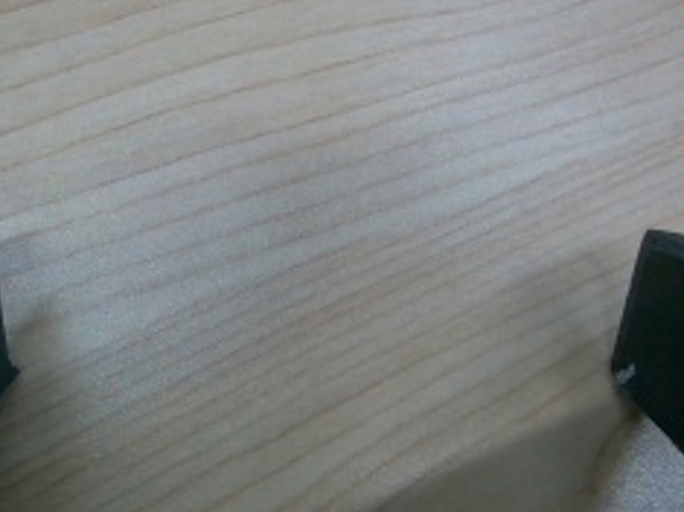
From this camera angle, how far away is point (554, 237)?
0.460 ft

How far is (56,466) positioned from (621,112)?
0.142m

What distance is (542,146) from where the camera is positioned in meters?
0.146

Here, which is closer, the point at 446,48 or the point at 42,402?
the point at 42,402

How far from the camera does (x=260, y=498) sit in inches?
4.51

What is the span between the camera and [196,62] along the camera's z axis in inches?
5.43

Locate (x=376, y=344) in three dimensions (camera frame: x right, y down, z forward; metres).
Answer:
(0.006, 0.017, 0.126)

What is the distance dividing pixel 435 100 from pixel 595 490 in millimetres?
85

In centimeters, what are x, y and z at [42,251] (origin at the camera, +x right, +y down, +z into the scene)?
(-6.0, -0.1, 12.0)

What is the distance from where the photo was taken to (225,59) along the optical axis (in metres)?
0.140

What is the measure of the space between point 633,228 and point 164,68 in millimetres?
108

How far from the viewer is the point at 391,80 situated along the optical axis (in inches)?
5.71

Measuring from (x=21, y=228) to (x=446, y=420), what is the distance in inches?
3.60

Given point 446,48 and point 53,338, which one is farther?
point 446,48

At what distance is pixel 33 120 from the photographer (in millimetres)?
127

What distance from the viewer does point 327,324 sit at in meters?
0.126

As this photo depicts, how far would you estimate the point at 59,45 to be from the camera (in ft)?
0.438

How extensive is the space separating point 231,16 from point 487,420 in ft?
0.339

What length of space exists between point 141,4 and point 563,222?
10.6cm

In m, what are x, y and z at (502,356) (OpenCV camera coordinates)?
(0.031, 0.019, 0.130)
